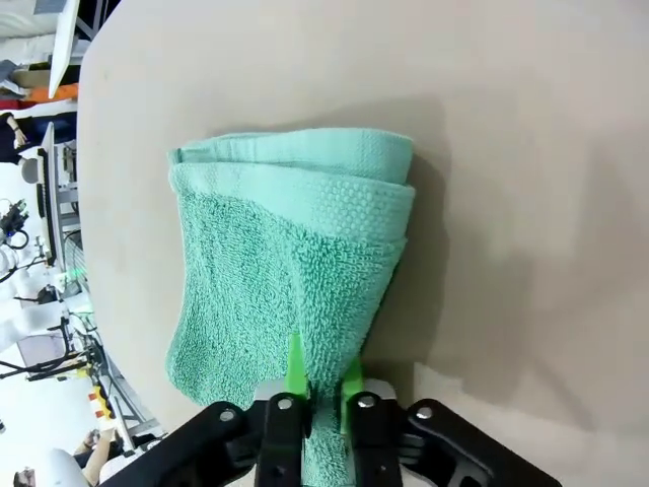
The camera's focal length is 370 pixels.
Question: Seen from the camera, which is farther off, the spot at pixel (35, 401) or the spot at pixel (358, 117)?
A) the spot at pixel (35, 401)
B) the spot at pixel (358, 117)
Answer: A)

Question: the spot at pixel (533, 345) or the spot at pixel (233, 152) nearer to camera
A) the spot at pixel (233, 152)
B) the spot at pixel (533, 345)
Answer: B)

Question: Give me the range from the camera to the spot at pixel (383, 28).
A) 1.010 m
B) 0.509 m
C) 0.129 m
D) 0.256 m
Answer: C)

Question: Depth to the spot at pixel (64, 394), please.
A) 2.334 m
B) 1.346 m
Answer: A)

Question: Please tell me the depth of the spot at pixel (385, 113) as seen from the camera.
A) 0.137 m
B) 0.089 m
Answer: A)

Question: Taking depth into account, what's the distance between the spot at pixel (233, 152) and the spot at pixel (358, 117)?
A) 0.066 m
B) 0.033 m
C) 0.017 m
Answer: A)

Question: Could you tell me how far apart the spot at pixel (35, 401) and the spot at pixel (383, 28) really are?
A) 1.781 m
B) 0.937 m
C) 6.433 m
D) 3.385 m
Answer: D)

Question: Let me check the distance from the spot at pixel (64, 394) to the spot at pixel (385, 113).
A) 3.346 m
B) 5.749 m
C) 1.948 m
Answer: A)

